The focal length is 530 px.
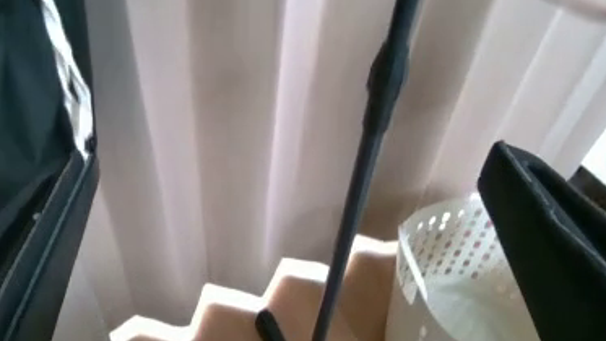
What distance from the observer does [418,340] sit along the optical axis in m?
0.933

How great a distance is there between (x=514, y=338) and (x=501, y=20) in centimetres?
66.2

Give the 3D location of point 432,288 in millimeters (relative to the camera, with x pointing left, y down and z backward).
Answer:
(-290, 266, -1231)

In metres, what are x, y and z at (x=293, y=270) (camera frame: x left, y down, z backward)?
(0.027, 0.237, -1.264)

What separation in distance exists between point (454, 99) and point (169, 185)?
0.552m

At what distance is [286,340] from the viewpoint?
1.139 metres

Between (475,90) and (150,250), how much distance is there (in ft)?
2.192

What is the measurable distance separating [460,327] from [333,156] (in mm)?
504

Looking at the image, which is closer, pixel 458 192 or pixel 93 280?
pixel 93 280

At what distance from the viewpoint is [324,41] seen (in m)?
0.838

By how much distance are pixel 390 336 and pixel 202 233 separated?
42.7 cm

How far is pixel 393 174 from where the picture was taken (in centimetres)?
114.6

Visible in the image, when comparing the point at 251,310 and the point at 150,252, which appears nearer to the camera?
the point at 150,252

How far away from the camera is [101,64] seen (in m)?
0.607

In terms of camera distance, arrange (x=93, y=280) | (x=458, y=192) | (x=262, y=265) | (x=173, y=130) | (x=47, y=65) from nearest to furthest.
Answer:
(x=47, y=65) < (x=173, y=130) < (x=93, y=280) < (x=262, y=265) < (x=458, y=192)

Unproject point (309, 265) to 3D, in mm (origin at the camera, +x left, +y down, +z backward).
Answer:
(-12, 223, -1259)

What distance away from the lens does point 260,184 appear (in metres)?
0.892

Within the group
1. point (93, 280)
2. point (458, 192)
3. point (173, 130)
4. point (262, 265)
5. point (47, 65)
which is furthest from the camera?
point (458, 192)

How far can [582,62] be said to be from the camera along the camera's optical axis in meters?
1.157

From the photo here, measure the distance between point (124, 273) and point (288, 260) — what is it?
1.373 feet

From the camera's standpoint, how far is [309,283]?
126.4cm

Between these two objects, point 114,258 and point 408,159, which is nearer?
point 114,258

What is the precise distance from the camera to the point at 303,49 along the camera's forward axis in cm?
79.7
